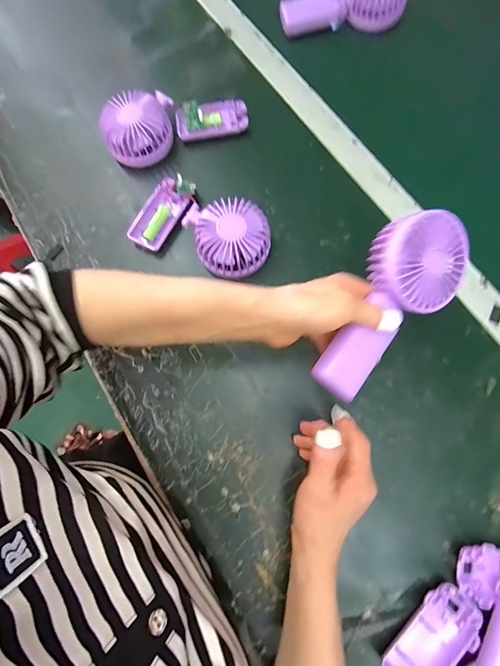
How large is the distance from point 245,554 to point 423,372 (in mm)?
265

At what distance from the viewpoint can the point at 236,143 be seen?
18.10 inches

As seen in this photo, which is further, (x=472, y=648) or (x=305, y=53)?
(x=305, y=53)

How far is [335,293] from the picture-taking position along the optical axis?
0.826 ft

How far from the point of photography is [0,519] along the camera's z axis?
0.177 m

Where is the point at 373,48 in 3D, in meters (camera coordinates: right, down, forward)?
(0.195, -0.449, 0.534)

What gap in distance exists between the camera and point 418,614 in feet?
1.010

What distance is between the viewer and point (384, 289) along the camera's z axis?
0.949 ft

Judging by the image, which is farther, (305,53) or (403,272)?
(305,53)

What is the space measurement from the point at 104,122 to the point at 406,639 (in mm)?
632

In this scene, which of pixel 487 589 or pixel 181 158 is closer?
pixel 487 589

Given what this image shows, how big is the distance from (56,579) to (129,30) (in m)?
0.688

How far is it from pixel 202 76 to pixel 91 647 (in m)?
0.624

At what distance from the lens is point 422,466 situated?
0.344m

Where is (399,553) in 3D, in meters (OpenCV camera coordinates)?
(0.145, 0.214, 0.329)

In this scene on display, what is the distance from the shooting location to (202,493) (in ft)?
1.153

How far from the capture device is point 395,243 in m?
0.282

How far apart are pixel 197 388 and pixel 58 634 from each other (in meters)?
0.228

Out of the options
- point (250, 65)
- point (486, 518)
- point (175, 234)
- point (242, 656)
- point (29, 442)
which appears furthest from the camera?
point (250, 65)

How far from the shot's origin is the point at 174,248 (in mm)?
426

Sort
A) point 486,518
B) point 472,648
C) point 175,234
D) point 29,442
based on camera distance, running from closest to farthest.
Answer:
1. point 29,442
2. point 472,648
3. point 486,518
4. point 175,234

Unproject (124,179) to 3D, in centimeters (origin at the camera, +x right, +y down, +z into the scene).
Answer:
(-17.1, -20.8, 46.0)

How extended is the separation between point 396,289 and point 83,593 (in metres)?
0.301
